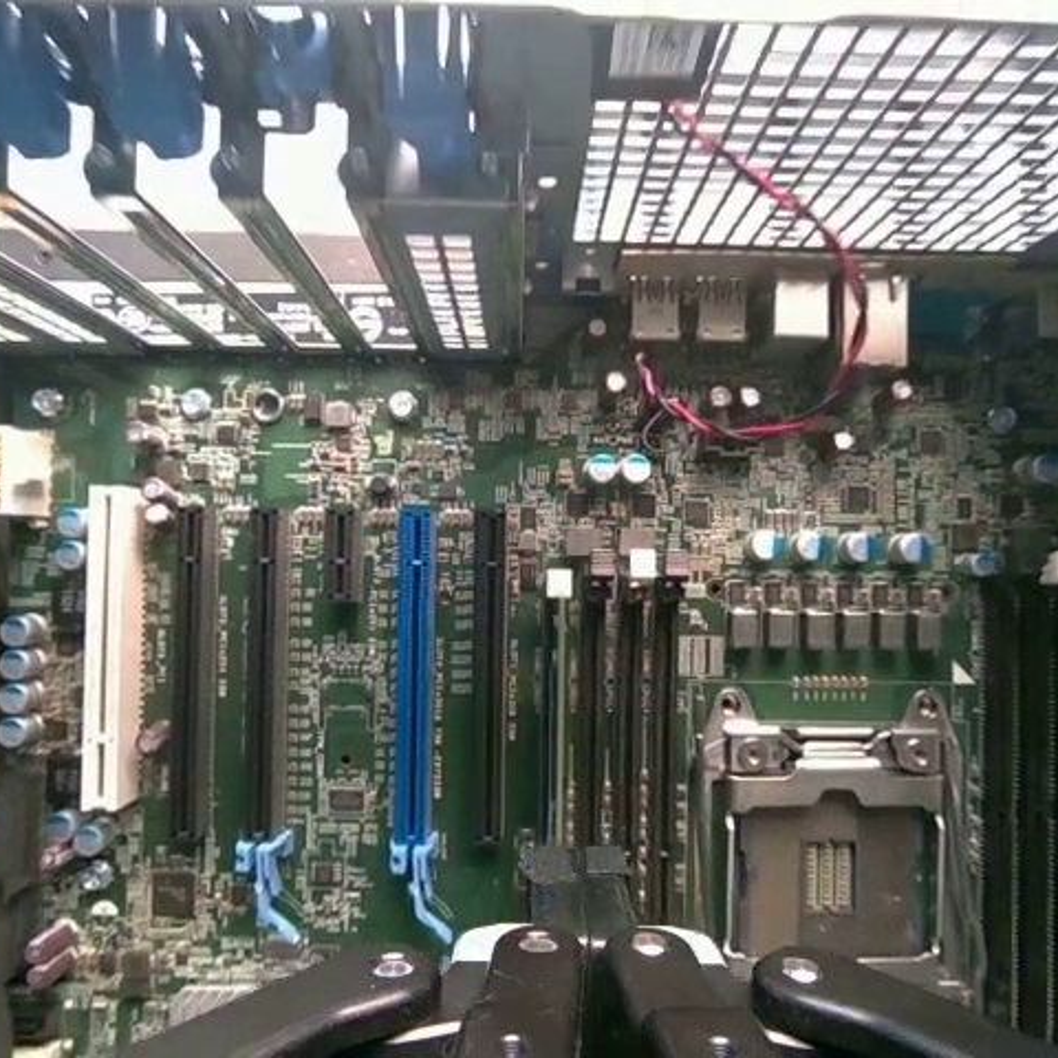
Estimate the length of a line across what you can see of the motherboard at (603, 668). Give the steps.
Physical size: about 27.4 cm
Edge pixels: (2, 705), (986, 646)
Apparent size = sqrt((986 - 2)^2 + (705 - 646)^2) = 986 px
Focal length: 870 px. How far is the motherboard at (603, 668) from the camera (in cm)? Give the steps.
Depth = focal length * physical size / apparent size = 870 * 27.4 / 986 = 24.2 cm
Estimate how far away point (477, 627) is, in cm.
23.9
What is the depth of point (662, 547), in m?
0.25
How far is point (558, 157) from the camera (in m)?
0.16
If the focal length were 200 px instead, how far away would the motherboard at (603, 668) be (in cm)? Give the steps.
Depth = focal length * physical size / apparent size = 200 * 27.4 / 986 = 5.6 cm
